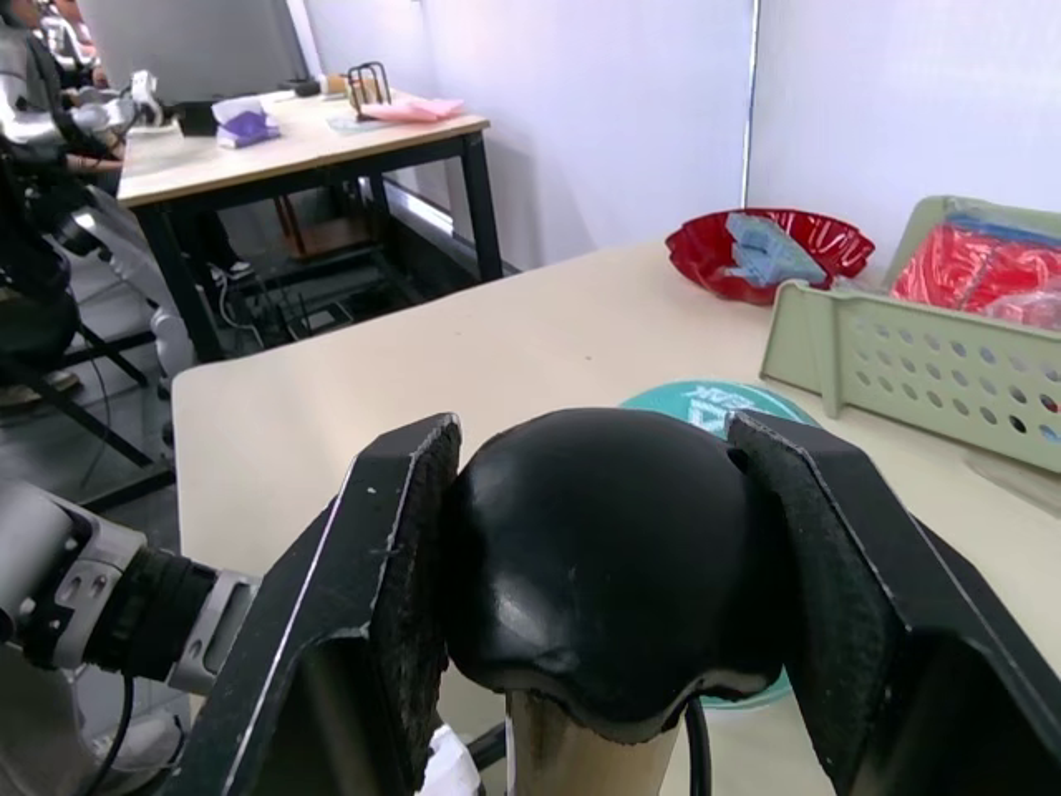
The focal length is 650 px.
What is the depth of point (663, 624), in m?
0.067
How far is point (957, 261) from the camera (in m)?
0.586
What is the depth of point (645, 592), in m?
0.068
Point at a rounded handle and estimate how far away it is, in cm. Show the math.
Position in the image: (604, 556)
Opposite edges: (445, 601), (794, 601)
Apparent size = 794 − 445 = 349 px
True size ≈ 4.1 cm
Distance = focal length × true size / apparent size = 650 × 4.1 / 349 = 7.6 cm
